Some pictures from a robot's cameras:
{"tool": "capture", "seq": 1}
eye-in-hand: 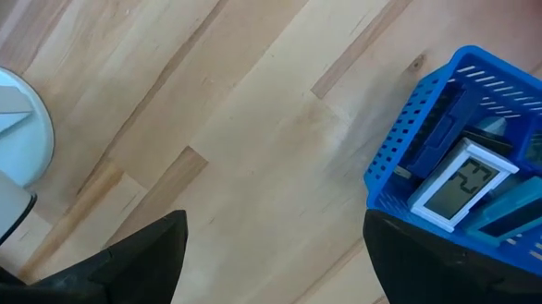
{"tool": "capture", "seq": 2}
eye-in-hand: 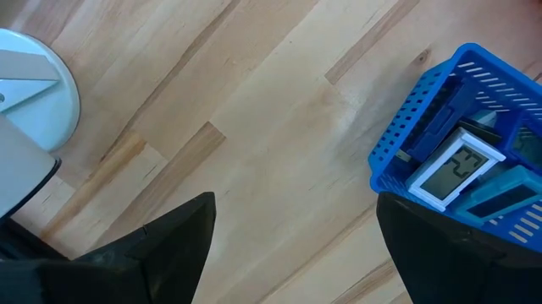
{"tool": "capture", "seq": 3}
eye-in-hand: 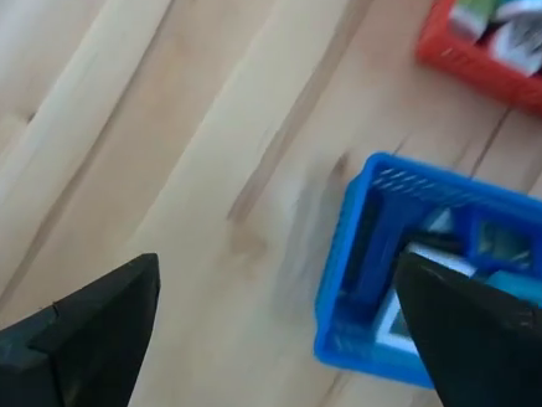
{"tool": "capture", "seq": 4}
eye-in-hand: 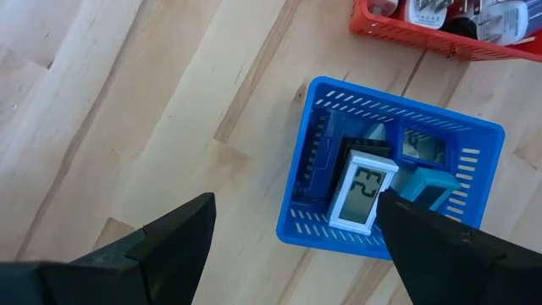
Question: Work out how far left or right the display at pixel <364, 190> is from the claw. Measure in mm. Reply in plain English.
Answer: In the left-right direction, the display at pixel <364, 190> is displaced from the claw by 60 millimeters right.

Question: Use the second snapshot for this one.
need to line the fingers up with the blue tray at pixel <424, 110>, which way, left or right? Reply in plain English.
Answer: Relative to the end effector, the blue tray at pixel <424, 110> falls on the right.

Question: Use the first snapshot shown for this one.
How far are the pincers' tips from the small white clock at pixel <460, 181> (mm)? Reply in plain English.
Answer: The straight-line distance between the gripper tips and the small white clock at pixel <460, 181> is 169 millimeters.

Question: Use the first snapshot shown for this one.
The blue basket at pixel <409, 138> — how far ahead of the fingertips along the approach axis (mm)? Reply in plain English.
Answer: The along-axis distance from the fingertips to the blue basket at pixel <409, 138> works out to 82 millimeters.

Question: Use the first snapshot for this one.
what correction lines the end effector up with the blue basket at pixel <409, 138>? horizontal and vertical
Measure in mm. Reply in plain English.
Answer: Before approaching the blue basket at pixel <409, 138>, the arm must first move 87 millimeters right and 11 millimeters up.

